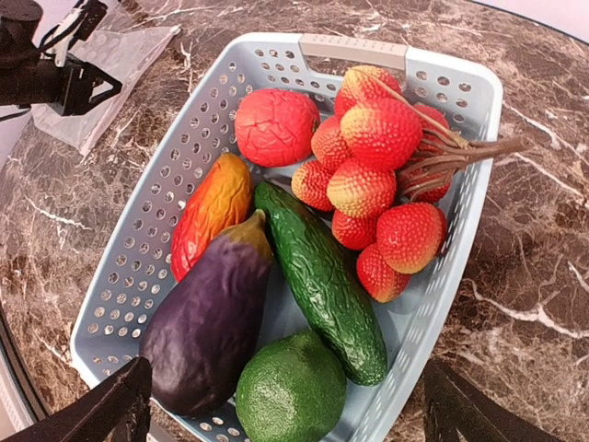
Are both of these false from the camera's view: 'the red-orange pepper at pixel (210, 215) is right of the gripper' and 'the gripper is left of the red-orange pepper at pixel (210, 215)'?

yes

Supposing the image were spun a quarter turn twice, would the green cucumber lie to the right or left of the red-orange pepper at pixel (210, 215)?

left

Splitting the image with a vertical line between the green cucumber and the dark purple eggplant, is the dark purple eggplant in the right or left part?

left

